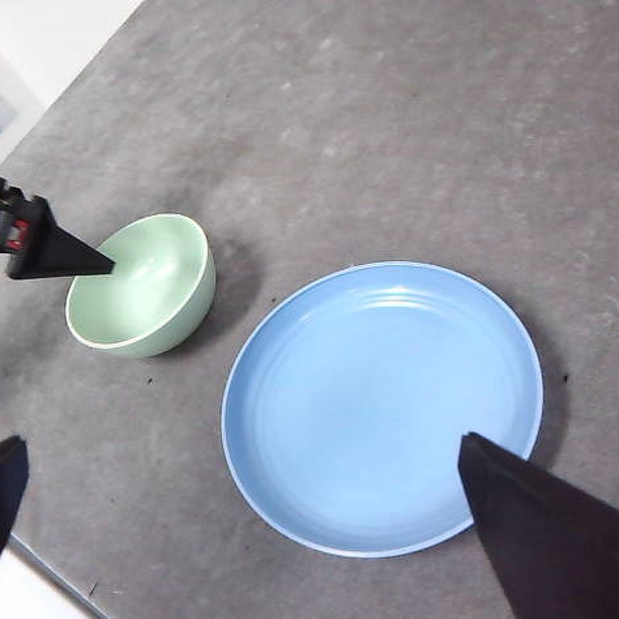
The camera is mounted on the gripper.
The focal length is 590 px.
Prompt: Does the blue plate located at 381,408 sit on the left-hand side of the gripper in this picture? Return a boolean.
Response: False

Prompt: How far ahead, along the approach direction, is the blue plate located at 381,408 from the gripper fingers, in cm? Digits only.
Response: 22.6

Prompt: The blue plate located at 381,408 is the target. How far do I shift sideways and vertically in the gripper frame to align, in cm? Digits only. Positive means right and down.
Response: 8.9, 12.3

